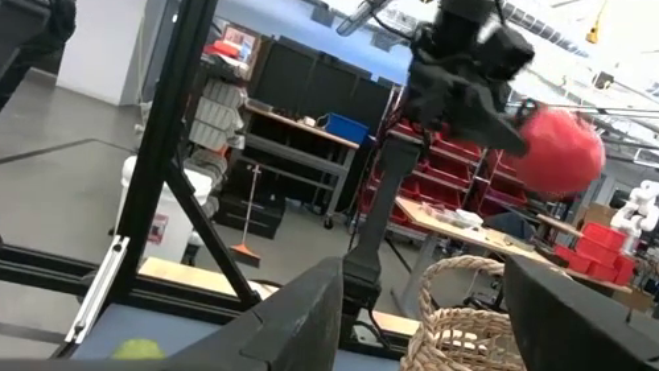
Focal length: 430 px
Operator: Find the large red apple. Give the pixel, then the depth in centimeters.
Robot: (x=557, y=151), 38.0 centimetres
